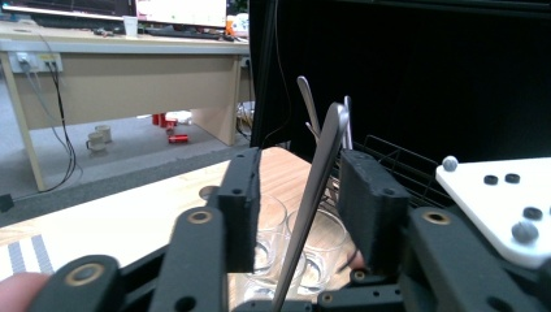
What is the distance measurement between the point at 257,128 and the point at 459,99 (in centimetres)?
103.4

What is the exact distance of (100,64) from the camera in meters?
1.348

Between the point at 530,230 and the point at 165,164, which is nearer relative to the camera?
the point at 530,230

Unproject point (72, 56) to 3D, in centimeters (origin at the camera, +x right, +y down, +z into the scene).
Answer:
(-91.2, -44.6, 125.7)

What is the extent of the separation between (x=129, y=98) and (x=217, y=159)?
0.672 m

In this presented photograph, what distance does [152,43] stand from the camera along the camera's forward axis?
147.6cm

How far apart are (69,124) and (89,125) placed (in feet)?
2.798

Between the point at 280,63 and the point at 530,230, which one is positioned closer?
the point at 530,230

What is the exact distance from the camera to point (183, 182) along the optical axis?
526 mm

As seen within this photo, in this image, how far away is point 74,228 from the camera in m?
0.394

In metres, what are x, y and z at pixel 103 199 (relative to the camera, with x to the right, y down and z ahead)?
(-0.279, 0.071, 0.455)

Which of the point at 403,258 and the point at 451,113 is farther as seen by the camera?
the point at 451,113

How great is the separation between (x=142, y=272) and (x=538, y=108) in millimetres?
1154

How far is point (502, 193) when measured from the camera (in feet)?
0.378

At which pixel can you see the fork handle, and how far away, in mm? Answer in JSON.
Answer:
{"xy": [319, 189], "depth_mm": 99}

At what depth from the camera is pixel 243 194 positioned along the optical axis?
0.077 metres

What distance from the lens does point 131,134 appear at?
2093mm

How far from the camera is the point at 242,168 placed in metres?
0.092
